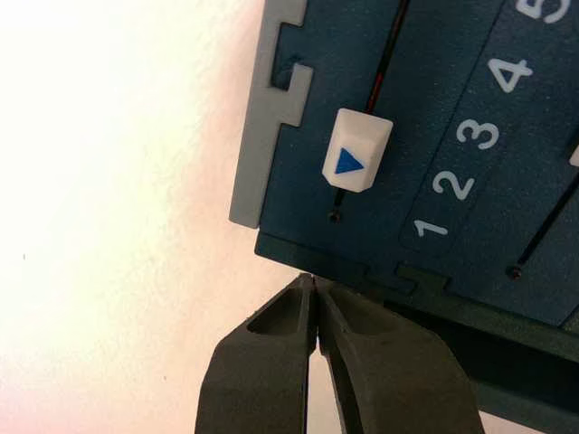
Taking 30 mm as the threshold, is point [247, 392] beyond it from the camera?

Yes.

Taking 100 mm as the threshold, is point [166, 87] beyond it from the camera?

Yes.

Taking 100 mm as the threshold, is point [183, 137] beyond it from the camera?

Yes.

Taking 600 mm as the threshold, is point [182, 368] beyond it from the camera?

No.

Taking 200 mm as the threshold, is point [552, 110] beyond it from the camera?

No.

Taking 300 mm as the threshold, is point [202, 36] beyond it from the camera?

No.

